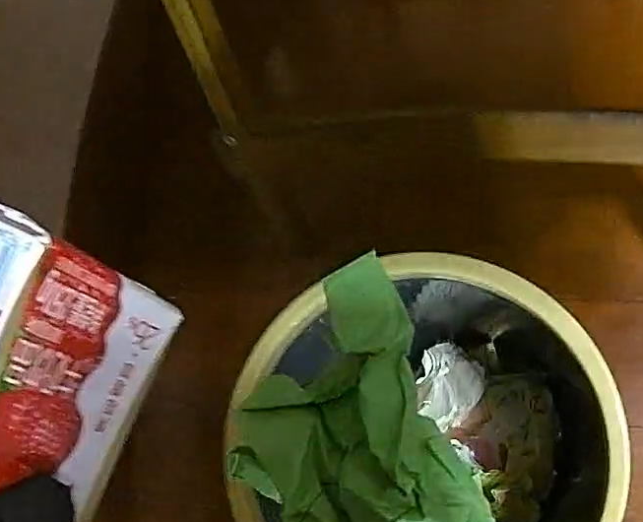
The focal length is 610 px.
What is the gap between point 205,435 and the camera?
674 mm

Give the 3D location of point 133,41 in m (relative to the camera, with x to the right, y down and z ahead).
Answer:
(-0.267, -0.317, 0.802)

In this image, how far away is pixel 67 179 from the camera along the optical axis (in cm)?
71.4

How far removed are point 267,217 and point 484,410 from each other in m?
0.353

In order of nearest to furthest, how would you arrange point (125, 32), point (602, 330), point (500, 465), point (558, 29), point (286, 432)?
point (286, 432) < point (500, 465) < point (602, 330) < point (558, 29) < point (125, 32)

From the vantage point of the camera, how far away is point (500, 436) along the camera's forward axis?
440mm

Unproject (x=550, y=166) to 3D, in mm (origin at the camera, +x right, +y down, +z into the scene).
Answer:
(227, -102, 587)

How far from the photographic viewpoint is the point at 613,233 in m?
0.550

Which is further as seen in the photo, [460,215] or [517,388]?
[460,215]

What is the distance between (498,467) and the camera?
437mm

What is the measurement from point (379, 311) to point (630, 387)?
1.627 ft

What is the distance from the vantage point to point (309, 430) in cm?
10.8

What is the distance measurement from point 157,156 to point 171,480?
412mm

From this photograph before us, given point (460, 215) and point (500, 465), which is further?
point (460, 215)

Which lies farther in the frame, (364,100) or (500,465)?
(364,100)

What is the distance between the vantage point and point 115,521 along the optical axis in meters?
0.709

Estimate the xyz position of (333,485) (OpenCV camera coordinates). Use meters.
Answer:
(0.002, 0.040, 0.104)

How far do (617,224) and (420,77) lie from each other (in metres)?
0.279

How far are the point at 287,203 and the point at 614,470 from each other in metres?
0.490

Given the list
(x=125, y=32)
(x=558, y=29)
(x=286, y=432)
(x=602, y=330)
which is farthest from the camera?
(x=125, y=32)

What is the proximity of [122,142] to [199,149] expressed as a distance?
0.120 metres

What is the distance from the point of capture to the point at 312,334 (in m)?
0.352

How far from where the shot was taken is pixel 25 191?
656mm
